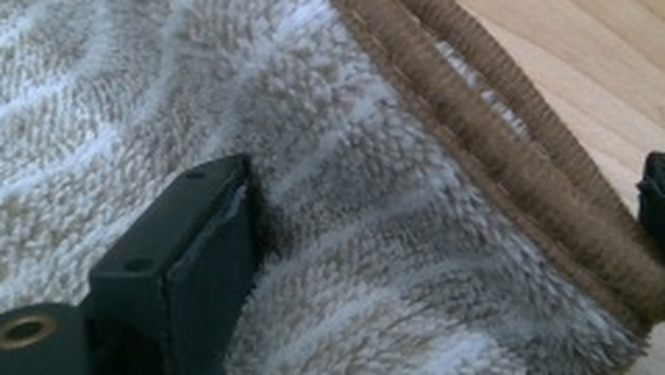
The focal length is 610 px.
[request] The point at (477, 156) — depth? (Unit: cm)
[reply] 7.8
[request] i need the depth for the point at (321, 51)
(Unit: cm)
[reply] 8.0
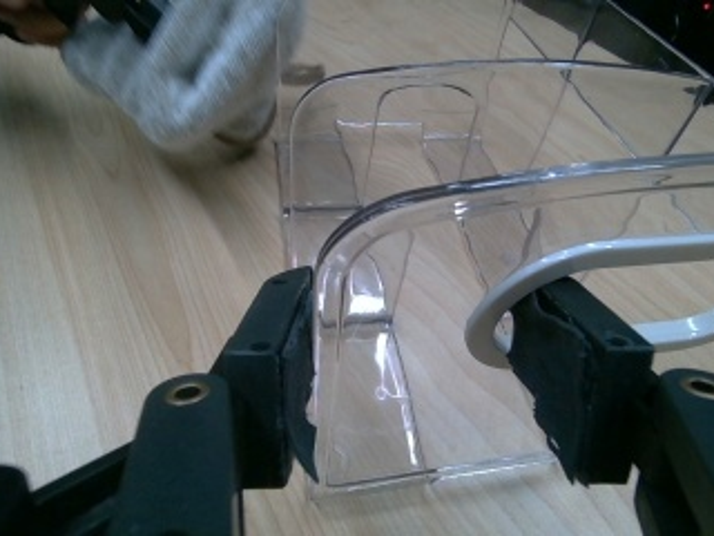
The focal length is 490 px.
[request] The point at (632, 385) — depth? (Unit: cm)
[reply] 7.0
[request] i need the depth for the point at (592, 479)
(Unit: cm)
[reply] 7.7
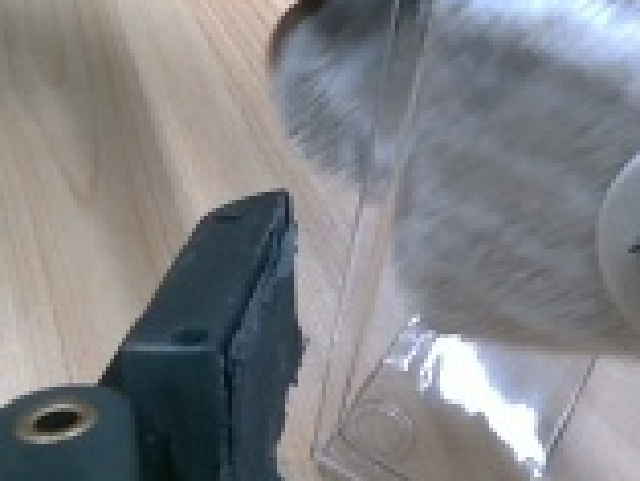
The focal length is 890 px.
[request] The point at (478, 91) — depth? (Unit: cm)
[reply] 12.0
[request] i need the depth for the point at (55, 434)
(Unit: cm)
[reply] 7.0
